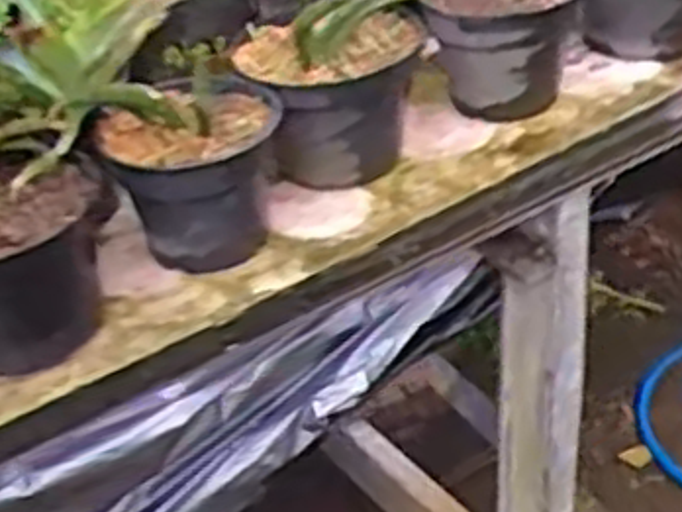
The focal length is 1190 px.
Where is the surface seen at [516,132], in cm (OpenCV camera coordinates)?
(13.3, -9.4, 91.1)

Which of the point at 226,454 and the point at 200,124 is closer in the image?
the point at 200,124

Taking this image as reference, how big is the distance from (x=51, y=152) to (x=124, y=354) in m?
0.131

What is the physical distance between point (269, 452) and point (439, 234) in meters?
0.636

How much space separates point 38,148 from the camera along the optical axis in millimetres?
732

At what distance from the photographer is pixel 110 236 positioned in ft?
2.824

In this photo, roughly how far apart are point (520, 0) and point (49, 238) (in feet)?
1.362

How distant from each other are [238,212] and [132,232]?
0.404ft

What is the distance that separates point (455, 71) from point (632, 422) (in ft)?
4.963

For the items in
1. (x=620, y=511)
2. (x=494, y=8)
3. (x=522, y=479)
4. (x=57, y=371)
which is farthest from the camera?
(x=620, y=511)

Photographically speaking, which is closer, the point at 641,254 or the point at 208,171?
the point at 208,171

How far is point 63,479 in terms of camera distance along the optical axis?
126.3 cm

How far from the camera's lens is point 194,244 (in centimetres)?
77.8

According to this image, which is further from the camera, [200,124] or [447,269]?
[447,269]

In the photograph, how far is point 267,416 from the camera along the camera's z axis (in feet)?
4.638

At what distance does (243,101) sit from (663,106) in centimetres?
35.7

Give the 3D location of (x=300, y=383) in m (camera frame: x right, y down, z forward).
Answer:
(-0.048, 0.151, 1.414)

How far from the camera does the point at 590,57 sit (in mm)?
989

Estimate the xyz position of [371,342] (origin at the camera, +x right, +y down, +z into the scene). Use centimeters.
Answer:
(3.7, 10.6, 145.9)

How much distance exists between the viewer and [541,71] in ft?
2.988

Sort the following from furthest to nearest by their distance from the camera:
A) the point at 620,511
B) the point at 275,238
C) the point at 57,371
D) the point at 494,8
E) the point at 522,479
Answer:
the point at 620,511
the point at 522,479
the point at 494,8
the point at 275,238
the point at 57,371

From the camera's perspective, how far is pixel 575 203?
942mm

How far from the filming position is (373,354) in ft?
4.786
